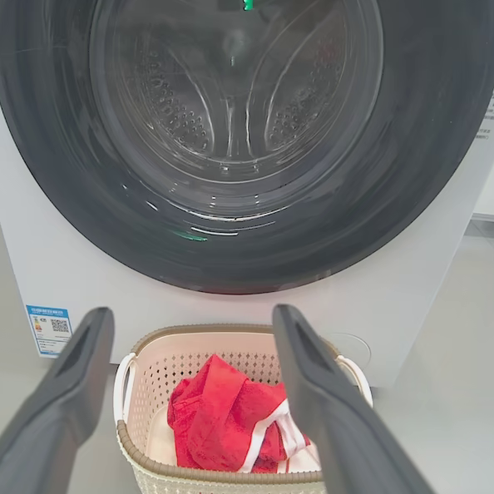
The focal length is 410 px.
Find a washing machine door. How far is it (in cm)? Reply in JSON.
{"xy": [444, 122], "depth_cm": 38.5}
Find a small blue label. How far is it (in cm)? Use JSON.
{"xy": [48, 330], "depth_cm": 65.0}
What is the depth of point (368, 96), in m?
0.422
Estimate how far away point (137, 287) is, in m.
0.581
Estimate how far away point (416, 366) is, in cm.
75.2
